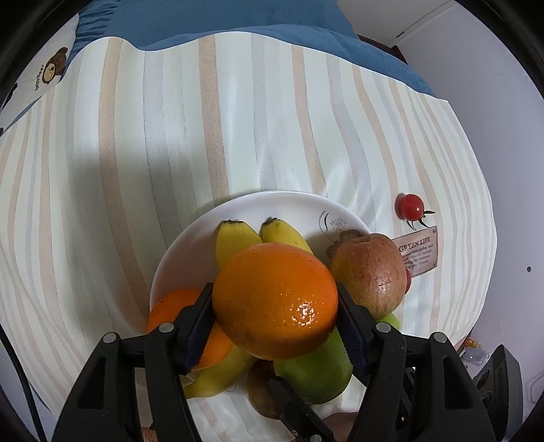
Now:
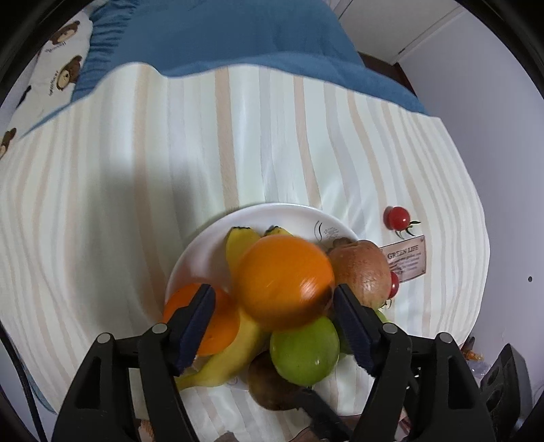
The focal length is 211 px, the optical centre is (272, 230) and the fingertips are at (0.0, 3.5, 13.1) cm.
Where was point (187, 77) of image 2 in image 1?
[167, 49]
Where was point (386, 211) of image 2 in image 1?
[398, 199]
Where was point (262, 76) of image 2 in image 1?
[255, 45]
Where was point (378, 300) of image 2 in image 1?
[394, 303]
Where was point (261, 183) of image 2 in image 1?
[256, 168]
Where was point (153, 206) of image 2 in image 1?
[127, 199]
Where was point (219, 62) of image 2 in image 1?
[205, 32]
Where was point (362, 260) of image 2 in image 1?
[377, 259]
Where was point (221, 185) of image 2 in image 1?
[208, 171]
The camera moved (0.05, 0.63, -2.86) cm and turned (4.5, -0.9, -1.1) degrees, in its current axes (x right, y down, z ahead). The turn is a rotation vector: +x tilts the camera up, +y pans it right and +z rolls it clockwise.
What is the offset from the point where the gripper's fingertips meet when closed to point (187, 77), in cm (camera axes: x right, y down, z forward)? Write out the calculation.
In image 1: (167, 49)
Lens distortion: too large to triangulate
Estimated depth ≈ 13.9 cm
Right of the camera ≈ -7.6 cm
Down from the camera ≈ -13.7 cm
Offset = (right, down, depth) - fingertips = (-7.6, -13.7, 13.9) - (0.0, 3.5, 13.1) = (-7.6, -17.2, 0.8) cm
Between the fingers? no
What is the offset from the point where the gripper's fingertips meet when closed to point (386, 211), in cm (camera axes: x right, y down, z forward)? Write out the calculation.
In image 1: (398, 199)
Lens distortion: too large to triangulate
Estimated depth ≈ 20.7 cm
Right of the camera ≈ 12.6 cm
Down from the camera ≈ -2.1 cm
Offset = (right, down, depth) - fingertips = (12.6, -2.1, 20.7) - (0.0, 3.5, 13.1) = (12.6, -5.6, 7.6) cm
Between the fingers? no
